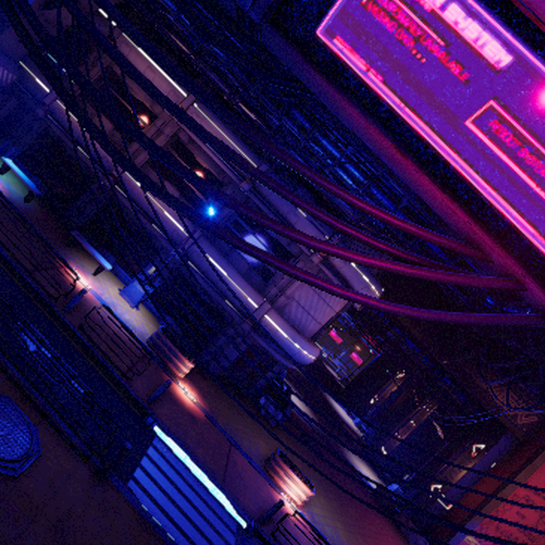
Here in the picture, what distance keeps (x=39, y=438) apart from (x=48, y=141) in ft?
58.4

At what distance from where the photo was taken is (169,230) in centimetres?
2295

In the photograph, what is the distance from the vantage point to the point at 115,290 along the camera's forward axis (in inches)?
884

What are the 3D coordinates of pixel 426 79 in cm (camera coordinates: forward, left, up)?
(387, -125, 160)

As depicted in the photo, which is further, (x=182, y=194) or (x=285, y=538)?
(x=182, y=194)

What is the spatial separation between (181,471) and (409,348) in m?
24.1

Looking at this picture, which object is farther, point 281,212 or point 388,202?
point 281,212

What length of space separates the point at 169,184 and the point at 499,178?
21169 mm

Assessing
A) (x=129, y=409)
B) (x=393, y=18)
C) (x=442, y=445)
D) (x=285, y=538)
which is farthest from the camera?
(x=442, y=445)

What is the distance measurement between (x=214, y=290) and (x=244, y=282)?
154 cm

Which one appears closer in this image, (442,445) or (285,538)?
(285,538)

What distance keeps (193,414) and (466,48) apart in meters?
17.9

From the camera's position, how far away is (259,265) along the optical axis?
79.7ft

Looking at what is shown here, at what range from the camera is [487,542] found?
3130 cm

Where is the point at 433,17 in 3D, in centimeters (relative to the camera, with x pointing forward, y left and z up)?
(358, -123, 198)

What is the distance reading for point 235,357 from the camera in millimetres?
24631

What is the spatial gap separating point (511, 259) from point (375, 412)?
49.0 metres

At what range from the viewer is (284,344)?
2376 cm

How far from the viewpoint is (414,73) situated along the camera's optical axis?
3889mm

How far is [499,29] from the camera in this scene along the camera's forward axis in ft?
11.2

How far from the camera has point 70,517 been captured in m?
10.2

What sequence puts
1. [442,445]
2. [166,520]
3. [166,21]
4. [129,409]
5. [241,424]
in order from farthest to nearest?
[442,445] → [241,424] → [166,21] → [129,409] → [166,520]

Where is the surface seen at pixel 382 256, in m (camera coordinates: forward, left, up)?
(25.04, -5.55, 1.00)
